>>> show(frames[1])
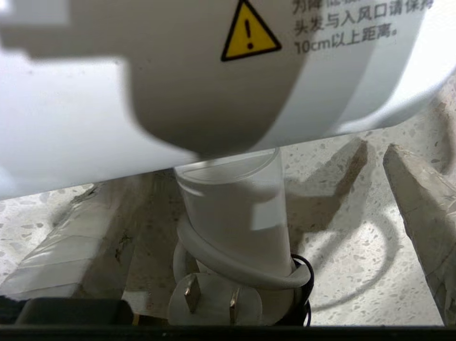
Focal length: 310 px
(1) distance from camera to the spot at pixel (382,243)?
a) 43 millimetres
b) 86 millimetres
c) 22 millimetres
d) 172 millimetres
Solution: d)
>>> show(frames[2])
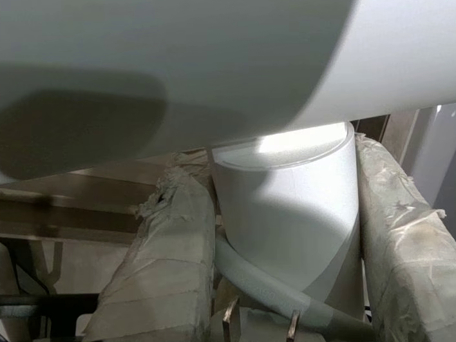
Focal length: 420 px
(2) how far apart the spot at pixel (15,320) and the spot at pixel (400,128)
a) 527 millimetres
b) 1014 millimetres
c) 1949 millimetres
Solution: a)
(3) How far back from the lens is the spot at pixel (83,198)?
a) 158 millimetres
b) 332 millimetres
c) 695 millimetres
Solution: c)
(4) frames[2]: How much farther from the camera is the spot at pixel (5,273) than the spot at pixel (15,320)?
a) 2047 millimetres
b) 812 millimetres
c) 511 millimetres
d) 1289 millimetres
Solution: c)
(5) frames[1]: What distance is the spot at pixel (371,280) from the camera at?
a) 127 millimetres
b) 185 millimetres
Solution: b)
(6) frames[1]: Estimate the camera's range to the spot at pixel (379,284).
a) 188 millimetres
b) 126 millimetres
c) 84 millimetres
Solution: a)
